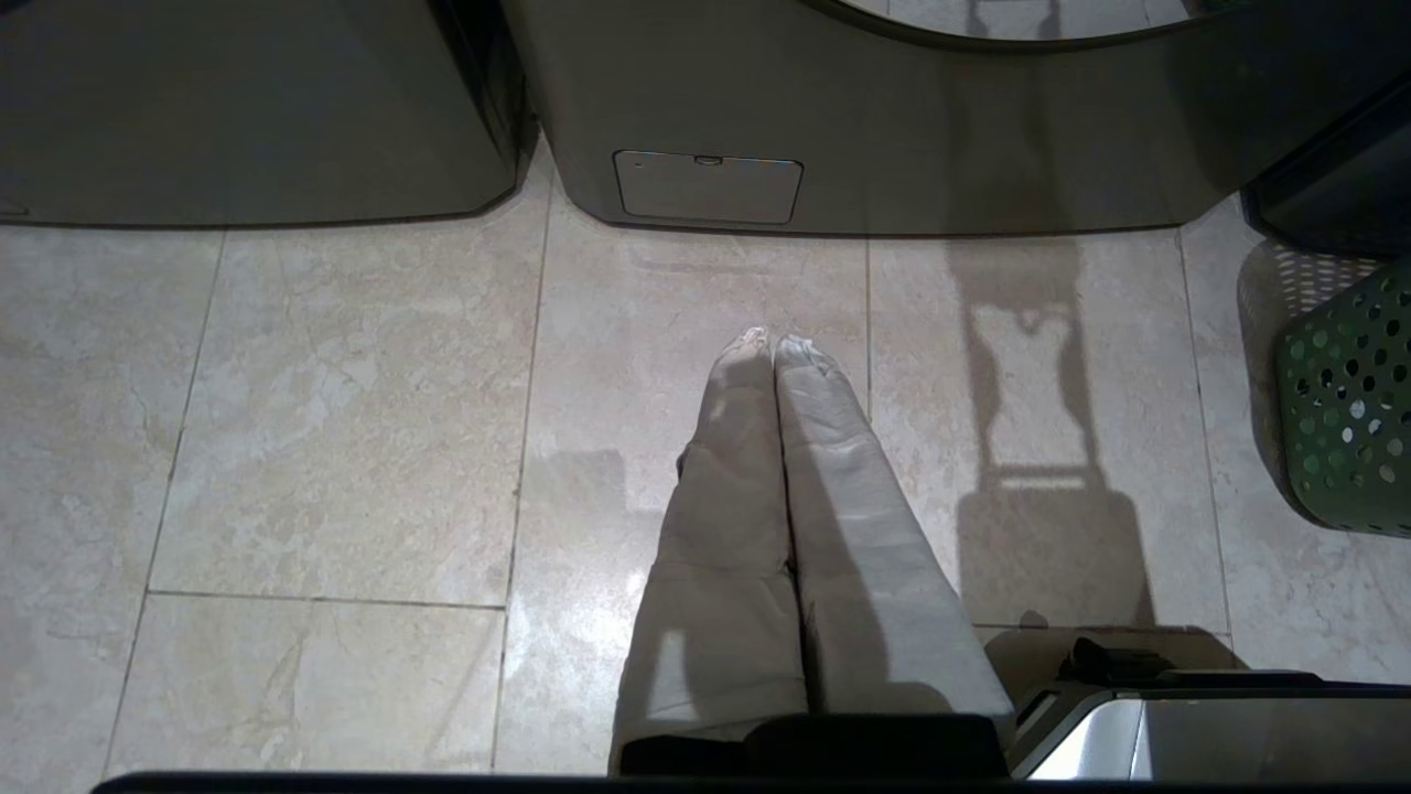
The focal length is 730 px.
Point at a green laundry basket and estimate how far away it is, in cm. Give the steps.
Position in the image: (1345, 345)
Edge pixels: (1343, 292), (1343, 528)
Size in the image = 528 - 292 = 236 px
Actual size ~ 20.9 cm
Depth = focal length * actual size / size in the image = 730 * 20.9 / 236 = 64.6 cm
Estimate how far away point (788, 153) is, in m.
0.597
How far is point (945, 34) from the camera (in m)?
0.454
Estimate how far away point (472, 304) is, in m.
0.734
